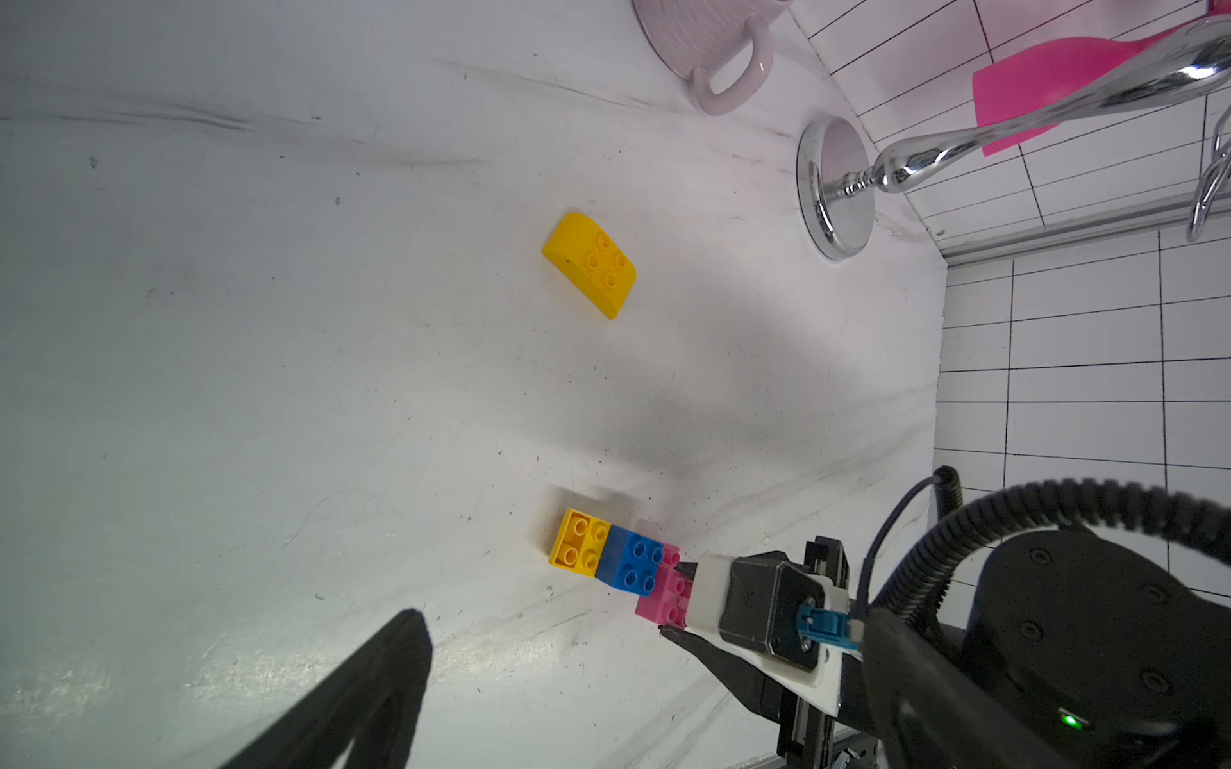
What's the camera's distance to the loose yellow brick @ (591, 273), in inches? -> 10.8 inches
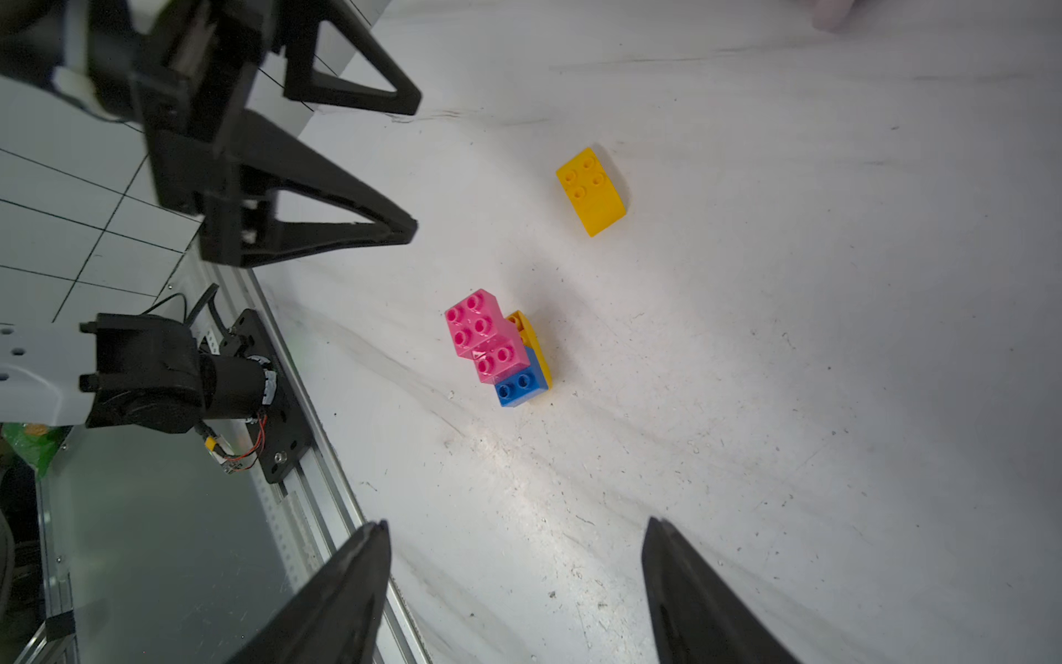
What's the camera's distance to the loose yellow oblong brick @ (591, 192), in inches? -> 11.2 inches
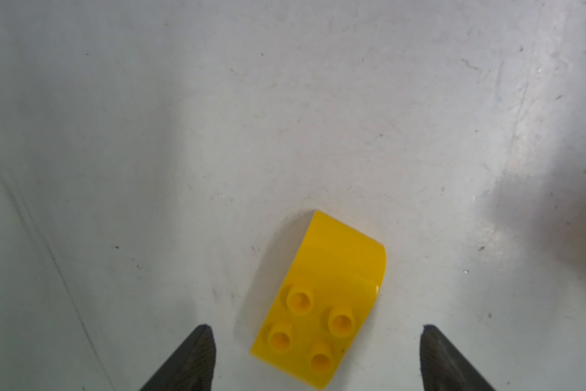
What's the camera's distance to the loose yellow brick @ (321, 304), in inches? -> 3.7 inches
